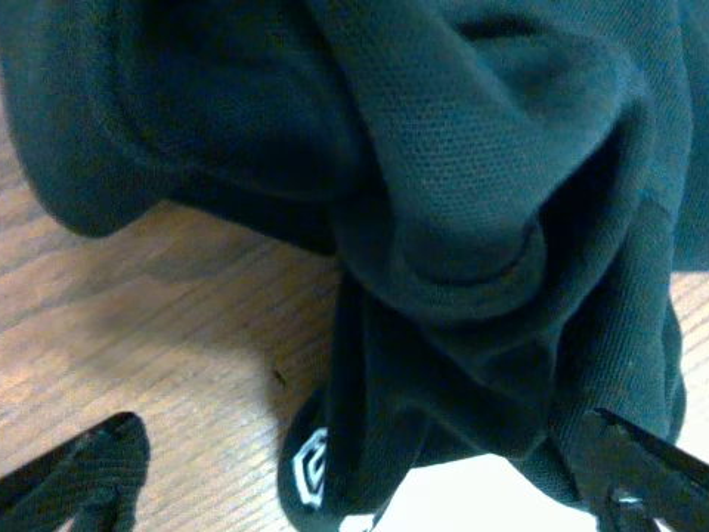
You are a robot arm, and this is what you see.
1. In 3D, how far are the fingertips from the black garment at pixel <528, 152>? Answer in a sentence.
The black garment at pixel <528, 152> is 6.2 cm away.
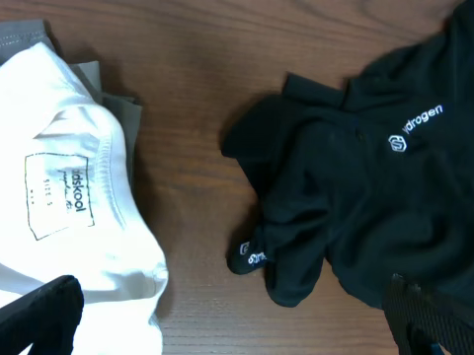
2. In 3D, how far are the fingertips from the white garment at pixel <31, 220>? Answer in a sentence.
The white garment at pixel <31, 220> is 17.3 cm away.
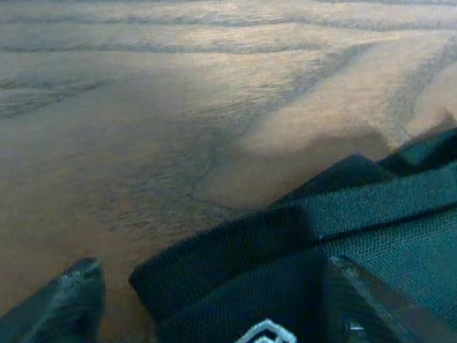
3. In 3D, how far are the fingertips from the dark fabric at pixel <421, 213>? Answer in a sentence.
The dark fabric at pixel <421, 213> is 6.9 cm away.
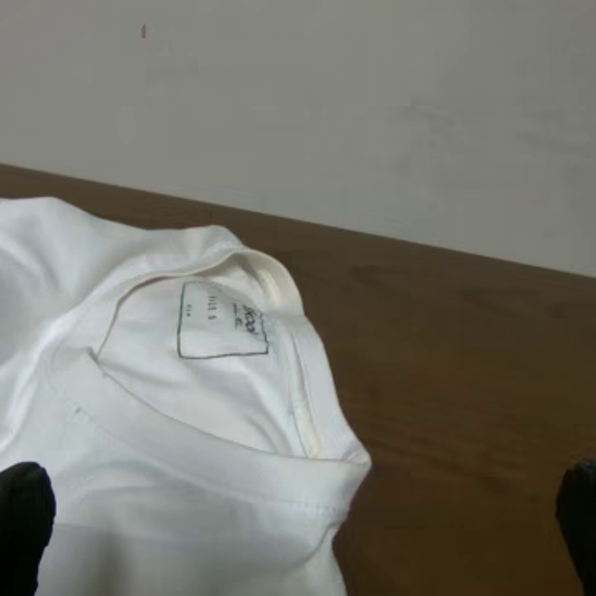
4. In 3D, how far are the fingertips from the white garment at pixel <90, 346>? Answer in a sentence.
The white garment at pixel <90, 346> is 15.8 cm away.
